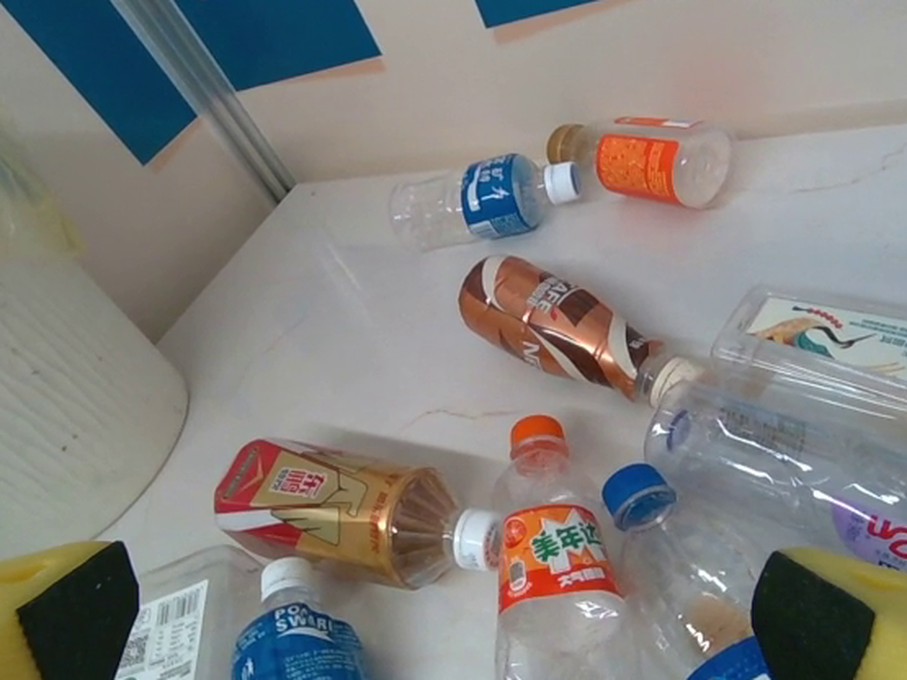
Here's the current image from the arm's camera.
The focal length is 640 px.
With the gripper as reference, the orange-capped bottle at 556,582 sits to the right.
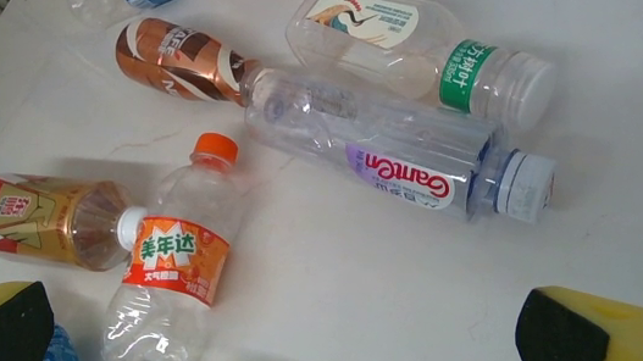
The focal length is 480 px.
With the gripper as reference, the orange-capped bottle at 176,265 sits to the left.
